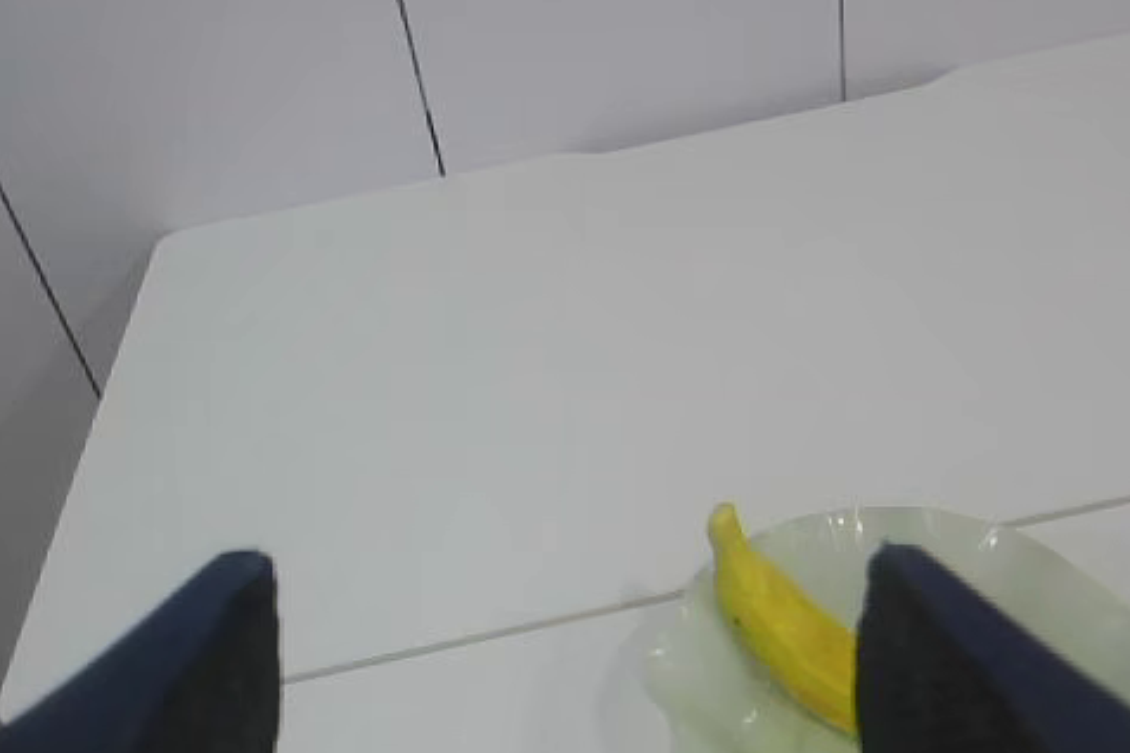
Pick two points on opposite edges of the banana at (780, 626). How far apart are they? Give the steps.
Physical size ≈ 3.7 cm
Endpoints: (753, 652), (810, 599)
Apparent size = √((810 - 753)² + (652 - 599)²) = 78 px
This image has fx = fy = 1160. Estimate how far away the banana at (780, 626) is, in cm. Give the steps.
Distance from the camera = focal length · physical size / apparent size = 1160 · 3.7 / 78 = 55.0 cm
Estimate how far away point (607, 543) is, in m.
0.684
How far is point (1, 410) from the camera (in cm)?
124.4
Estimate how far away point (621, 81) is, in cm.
111.4
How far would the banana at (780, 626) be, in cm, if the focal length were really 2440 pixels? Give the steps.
Distance from the camera = focal length · physical size / apparent size = 2440 · 3.7 / 78 = 115.7 cm
